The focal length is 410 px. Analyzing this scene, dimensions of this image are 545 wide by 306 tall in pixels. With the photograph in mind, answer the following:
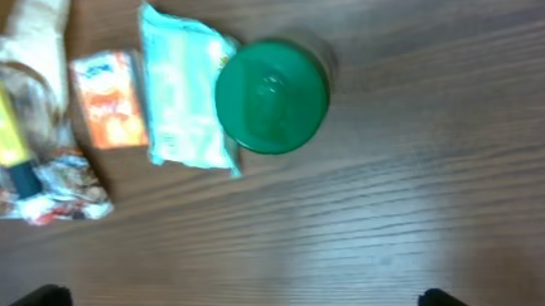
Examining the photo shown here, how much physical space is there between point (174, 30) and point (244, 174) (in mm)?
128

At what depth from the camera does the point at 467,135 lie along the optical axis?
0.974 feet

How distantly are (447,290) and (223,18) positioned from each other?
281 mm

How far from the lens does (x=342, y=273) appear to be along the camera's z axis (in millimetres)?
357

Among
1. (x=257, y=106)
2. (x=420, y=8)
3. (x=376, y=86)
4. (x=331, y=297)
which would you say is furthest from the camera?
(x=331, y=297)

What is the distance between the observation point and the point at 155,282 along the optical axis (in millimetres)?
407

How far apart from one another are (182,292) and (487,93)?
320mm

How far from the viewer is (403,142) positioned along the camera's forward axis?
1.010 feet

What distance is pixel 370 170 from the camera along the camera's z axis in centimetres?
32.1

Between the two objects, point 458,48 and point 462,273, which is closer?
point 458,48

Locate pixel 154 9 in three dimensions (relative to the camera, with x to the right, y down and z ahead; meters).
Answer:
(-0.091, -0.111, 0.311)

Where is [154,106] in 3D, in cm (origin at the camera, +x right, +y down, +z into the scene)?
(-9.1, -3.6, 31.1)

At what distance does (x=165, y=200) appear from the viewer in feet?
1.215

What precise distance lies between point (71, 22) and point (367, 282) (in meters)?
0.333

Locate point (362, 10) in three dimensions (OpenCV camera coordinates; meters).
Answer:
(0.061, -0.097, 0.283)

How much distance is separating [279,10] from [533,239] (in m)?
0.252

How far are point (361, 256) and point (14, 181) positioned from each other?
0.994 feet

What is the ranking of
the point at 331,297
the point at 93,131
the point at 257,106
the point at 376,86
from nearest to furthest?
the point at 257,106
the point at 376,86
the point at 93,131
the point at 331,297

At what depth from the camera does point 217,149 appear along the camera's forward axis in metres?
0.322

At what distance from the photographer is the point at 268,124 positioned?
23.6cm

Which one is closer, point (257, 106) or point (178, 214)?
point (257, 106)

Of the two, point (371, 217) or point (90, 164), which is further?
point (90, 164)

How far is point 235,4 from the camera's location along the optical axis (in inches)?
11.74
